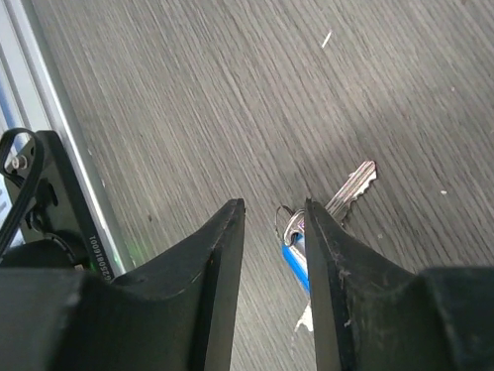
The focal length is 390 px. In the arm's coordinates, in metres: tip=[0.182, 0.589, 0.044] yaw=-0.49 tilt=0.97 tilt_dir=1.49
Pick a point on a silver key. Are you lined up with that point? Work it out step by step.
Silver key: at (361, 178)
Where the gripper would land if it went straight down: (302, 202)
Error right in the picture ≈ 0.027 m
Error up in the picture ≈ 0.011 m
Picture right, in the arm's axes = (cos(yaw), sin(yaw)) = (cos(-0.49), sin(-0.49)) = (0.882, -0.471)
Picture up, in the arm's axes = (-sin(yaw), cos(yaw)) = (0.471, 0.882)
Move = error right × picture right + error up × picture up = 0.027 × (0.882, -0.471) + 0.011 × (0.471, 0.882) = (0.029, -0.003) m
Goal = tip + move = (0.182, 0.589) + (0.029, -0.003) = (0.211, 0.586) m
Distance to move = √(0.029² + (-0.003)²) = 0.029 m
Lined up (within 0.02 m)? 0.029 ≥ 0.02, so no
